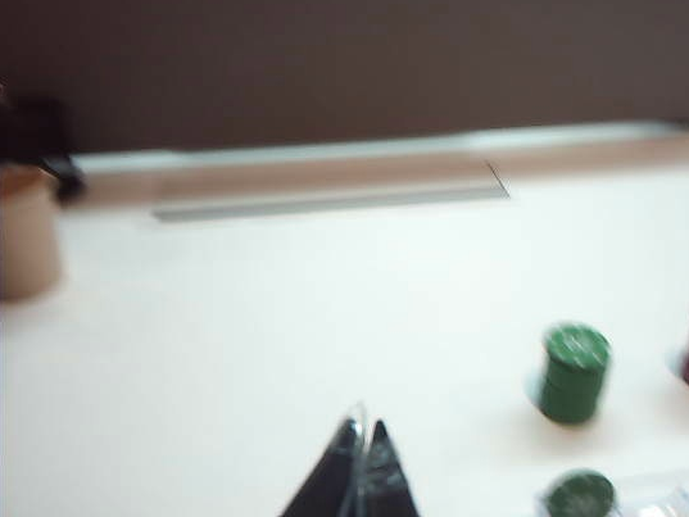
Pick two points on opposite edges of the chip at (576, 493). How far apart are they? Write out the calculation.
Physical size ~ 3.7 cm
Endpoints: (544, 493), (615, 493)
Apparent size = 615 - 544 = 71 px
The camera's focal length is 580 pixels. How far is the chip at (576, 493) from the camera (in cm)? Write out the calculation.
Distance = focal length * physical size / apparent size = 580 * 3.7 / 71 = 30.2 cm
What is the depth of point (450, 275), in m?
0.510
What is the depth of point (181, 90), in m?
0.652
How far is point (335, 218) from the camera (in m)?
0.599
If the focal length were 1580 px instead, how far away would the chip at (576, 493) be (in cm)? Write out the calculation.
Distance = focal length * physical size / apparent size = 1580 * 3.7 / 71 = 82.3 cm
